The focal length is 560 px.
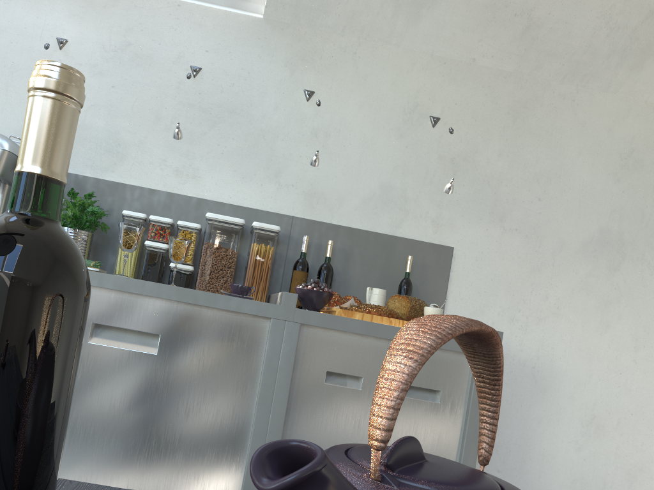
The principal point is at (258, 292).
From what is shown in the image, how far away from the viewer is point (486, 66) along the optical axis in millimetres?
2655

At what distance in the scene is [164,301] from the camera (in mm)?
1969

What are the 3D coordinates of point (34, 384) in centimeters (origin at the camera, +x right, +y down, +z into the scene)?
(-14, 6, 34)

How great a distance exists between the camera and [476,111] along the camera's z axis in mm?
2646

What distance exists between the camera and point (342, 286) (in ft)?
8.40

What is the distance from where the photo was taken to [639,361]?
105 inches

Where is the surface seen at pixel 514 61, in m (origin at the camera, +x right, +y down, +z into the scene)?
(1.22, -1.09, 2.63)

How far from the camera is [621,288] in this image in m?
2.68

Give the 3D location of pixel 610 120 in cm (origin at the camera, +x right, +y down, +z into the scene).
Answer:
(171, -83, 270)

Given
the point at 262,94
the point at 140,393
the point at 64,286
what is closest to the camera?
the point at 64,286

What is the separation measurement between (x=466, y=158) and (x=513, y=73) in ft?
1.57

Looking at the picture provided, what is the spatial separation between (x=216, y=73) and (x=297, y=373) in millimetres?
1446

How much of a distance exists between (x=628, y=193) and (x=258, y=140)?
1.80 metres

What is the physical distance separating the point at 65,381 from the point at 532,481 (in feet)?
9.13

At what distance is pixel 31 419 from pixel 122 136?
2.36 m

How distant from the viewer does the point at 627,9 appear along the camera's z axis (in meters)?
2.44

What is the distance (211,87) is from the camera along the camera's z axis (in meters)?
2.55

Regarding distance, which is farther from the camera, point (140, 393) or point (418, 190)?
point (418, 190)

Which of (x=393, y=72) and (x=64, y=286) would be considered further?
(x=393, y=72)

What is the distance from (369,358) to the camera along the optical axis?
2019mm

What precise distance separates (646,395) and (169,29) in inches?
111

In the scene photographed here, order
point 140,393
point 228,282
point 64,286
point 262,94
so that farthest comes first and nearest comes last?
point 262,94, point 228,282, point 140,393, point 64,286
